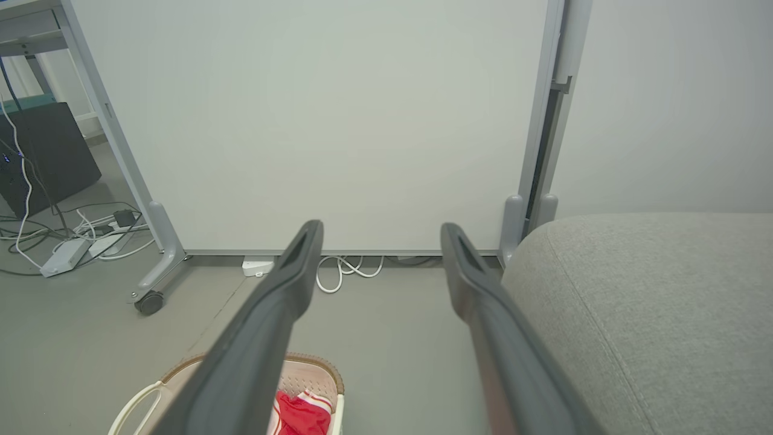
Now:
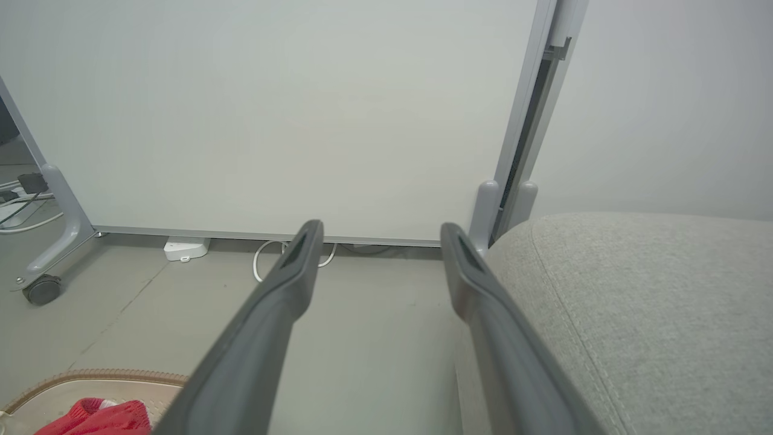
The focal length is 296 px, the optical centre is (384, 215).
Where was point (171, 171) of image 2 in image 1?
[251, 202]
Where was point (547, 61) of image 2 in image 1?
[555, 90]
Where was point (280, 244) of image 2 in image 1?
[335, 259]
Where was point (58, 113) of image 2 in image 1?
[166, 161]
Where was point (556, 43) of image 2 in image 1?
[559, 81]
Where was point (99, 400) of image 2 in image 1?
hidden
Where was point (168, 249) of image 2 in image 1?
[245, 266]
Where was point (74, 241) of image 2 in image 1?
[172, 263]
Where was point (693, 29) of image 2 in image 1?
[679, 57]
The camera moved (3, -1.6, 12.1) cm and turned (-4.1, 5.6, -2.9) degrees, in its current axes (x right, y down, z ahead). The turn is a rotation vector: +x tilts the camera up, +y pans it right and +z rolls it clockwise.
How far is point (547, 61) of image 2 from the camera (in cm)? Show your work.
In image 1: (555, 90)
Lens distortion: small
Without the rotation = (555, 90) rotated by (4.1, -5.6, 2.9) degrees = (529, 79)
Parallax in x = 529 - 547 = -18 px
Pixels from centre = 529 - 384 = 145 px
Depth = (focal length × move right - pixels from centre × move ahead) / parallax = (296 × 3 - 145 × 12.1) / (-18) = (888 - 1754.5) / (-18) = -866.5 / (-18) = 48.1 cm
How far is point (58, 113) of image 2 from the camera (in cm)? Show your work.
In image 1: (166, 161)
Lens distortion: too large to triangulate
Estimated depth ≈ 54.9 cm
